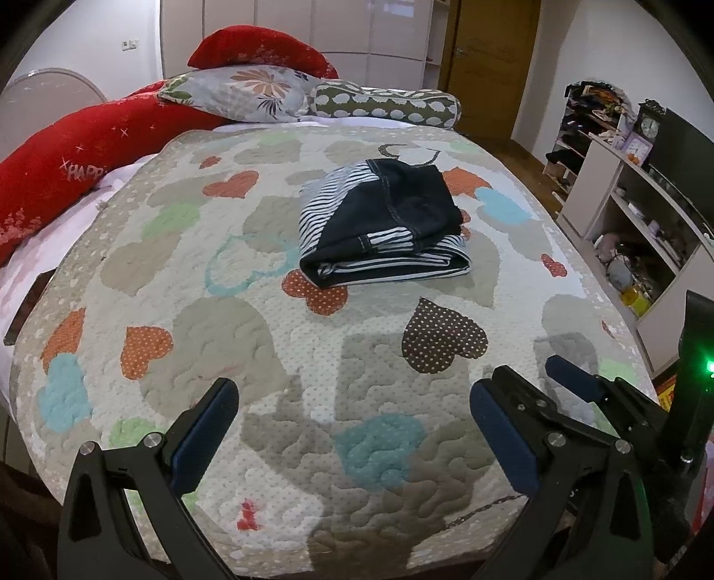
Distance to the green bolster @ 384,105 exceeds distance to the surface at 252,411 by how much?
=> 16.7 inches
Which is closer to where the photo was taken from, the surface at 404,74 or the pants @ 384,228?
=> the pants @ 384,228
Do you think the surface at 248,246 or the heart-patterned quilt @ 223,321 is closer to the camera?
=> the heart-patterned quilt @ 223,321
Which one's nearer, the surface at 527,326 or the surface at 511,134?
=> the surface at 527,326
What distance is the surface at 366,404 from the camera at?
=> 7.1 inches
